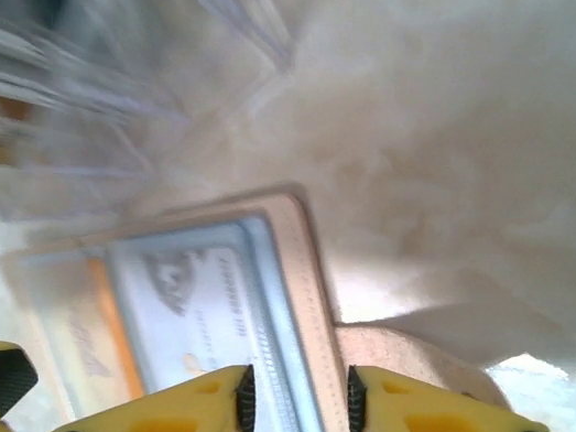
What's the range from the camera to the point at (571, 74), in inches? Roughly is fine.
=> Maybe 3 in.
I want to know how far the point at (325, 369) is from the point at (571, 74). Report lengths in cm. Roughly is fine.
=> Just about 10 cm.
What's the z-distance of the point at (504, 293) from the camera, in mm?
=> Approximately 98 mm.
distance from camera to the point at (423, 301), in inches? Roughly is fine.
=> Roughly 4 in.
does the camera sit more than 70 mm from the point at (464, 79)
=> Yes.
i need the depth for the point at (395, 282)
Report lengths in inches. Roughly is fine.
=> Estimated at 4 in.
